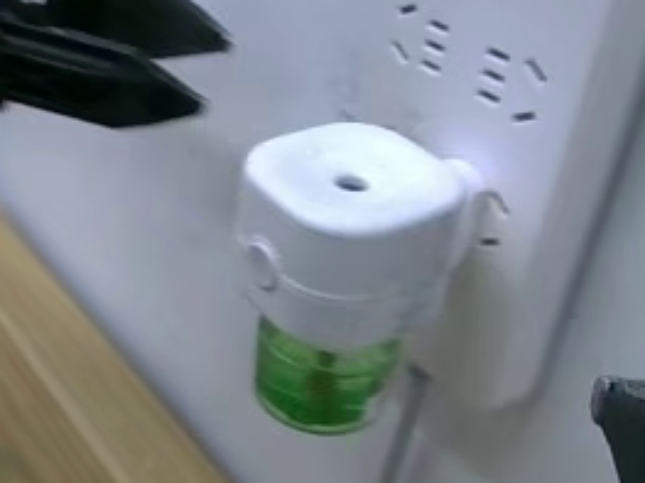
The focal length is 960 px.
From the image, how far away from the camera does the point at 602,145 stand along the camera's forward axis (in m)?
0.25

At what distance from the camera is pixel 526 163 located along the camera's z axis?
0.852 feet

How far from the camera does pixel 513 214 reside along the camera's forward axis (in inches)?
10.43

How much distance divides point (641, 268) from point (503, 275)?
0.04 meters

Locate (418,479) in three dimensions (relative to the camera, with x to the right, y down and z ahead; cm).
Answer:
(3.7, 9.4, 37.8)

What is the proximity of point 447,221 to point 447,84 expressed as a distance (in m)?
0.04

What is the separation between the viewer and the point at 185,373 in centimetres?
52.5

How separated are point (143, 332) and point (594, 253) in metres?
0.33

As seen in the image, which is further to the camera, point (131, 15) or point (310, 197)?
point (131, 15)

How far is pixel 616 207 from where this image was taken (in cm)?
28.2

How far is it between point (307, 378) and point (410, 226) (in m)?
0.06

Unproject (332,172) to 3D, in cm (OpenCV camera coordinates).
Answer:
(0.2, -1.8, 26.4)

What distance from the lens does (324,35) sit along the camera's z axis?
362 mm

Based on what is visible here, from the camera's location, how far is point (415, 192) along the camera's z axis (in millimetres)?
259

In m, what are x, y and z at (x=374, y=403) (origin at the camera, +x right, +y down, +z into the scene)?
(0.015, 0.049, 0.291)

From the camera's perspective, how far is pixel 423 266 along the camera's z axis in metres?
0.26

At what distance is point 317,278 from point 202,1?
20.9 cm

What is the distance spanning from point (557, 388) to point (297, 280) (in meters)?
0.10

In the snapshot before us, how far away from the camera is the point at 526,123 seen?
25.8 centimetres
